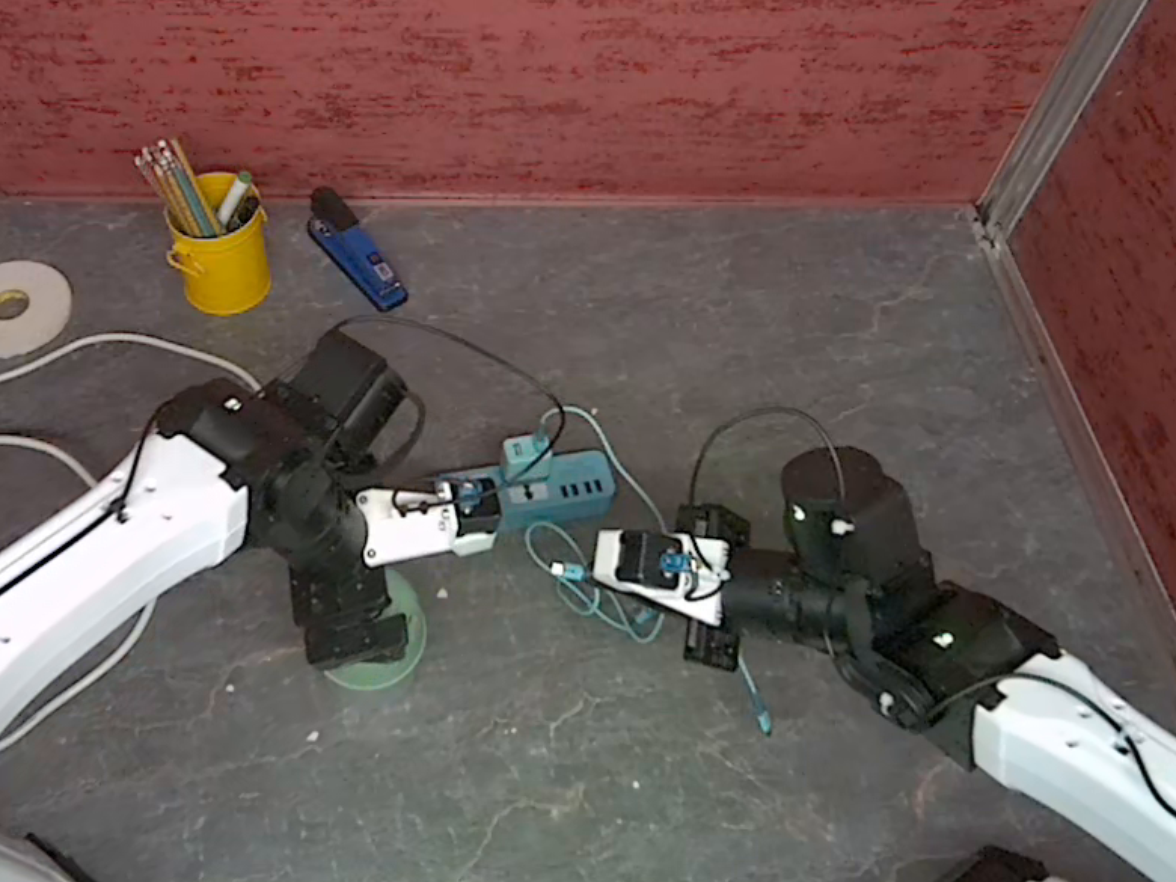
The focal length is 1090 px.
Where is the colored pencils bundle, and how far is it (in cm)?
(163, 162), 102.3 cm
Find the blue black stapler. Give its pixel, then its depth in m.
(330, 222), 1.176 m
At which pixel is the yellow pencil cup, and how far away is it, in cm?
(225, 270), 107.7 cm
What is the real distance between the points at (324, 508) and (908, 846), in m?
0.531
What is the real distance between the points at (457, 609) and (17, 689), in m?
0.515
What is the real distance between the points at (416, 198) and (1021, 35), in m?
0.646
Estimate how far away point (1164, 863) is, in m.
0.493
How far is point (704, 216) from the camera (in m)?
1.232
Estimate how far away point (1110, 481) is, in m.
1.075
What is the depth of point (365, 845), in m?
0.815
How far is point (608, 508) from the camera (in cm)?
98.4
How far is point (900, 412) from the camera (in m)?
1.068
